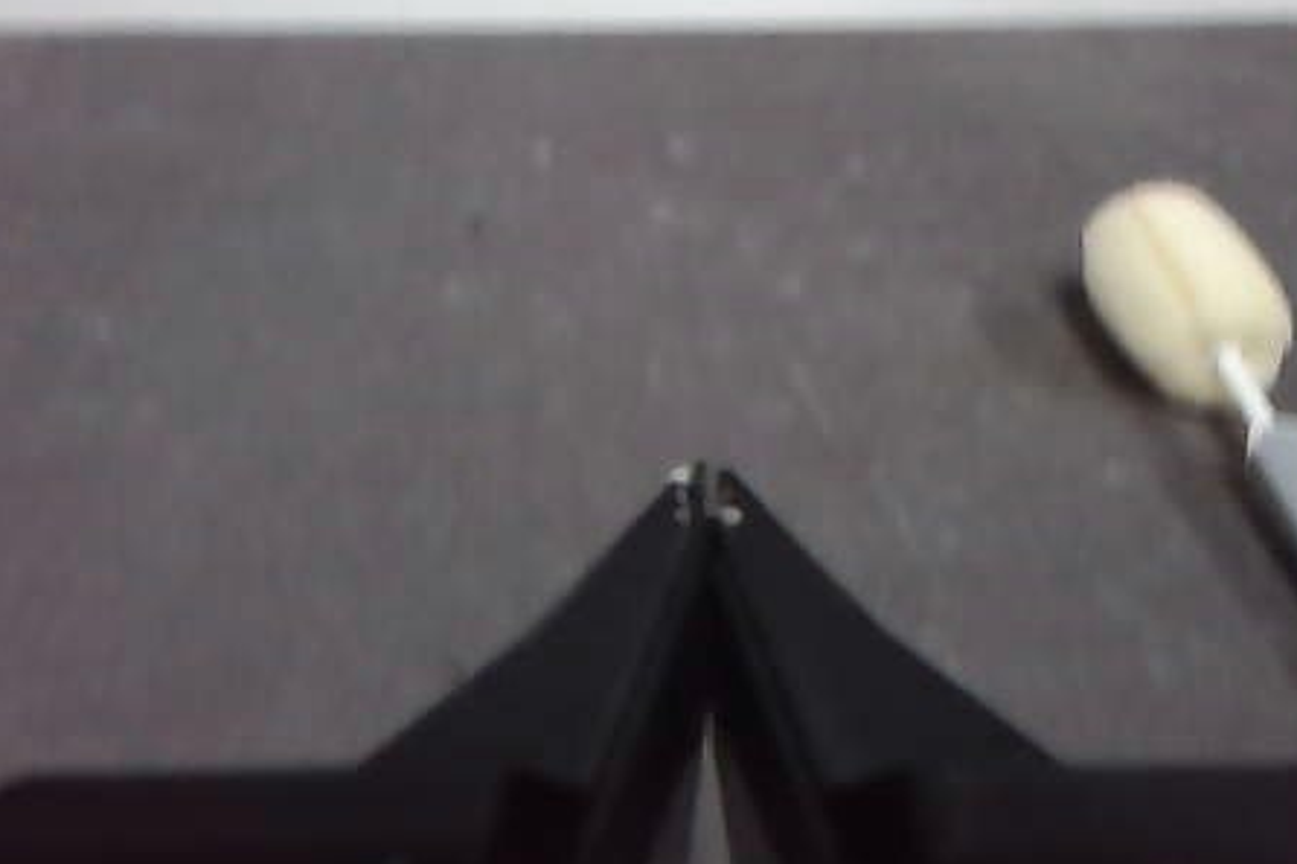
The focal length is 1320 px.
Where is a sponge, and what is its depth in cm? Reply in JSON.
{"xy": [1179, 283], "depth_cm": 41.3}
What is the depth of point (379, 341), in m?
0.445
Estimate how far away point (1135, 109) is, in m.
0.679
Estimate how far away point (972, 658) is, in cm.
32.2
